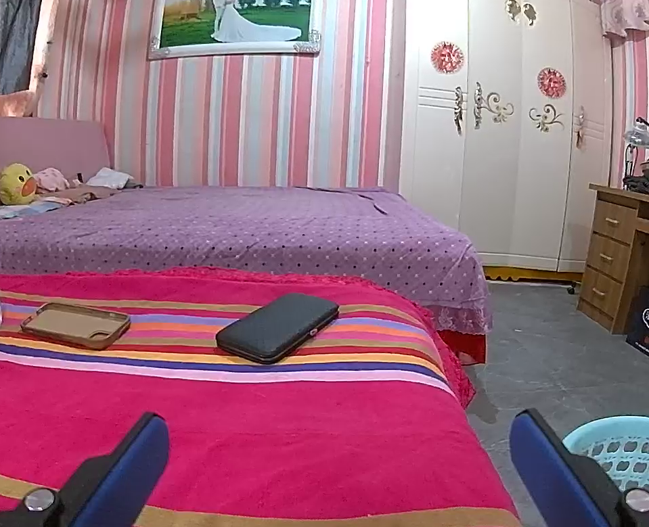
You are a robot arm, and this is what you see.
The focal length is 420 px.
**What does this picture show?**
A gripper reaches over a bright pink striped cloth holding a phone case and a black zip case, in a bedroom with a purple-covered bed.

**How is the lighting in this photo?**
The room is evenly and brightly lit.

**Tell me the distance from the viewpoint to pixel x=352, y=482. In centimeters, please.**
25.0 centimetres.

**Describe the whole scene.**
In the foreground, two dark gripper fingers frame a pink cloth with colourful stripes, on which a brown phone case and a black zip case lie. Behind it is a bed with a purple dotted cover, against a wall with striped wallpaper and a framed picture. A white wardrobe and a wooden desk with drawers stand to the right on a grey floor, and a light blue basket sits near the gripper.

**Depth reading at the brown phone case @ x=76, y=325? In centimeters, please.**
45.4 centimetres.

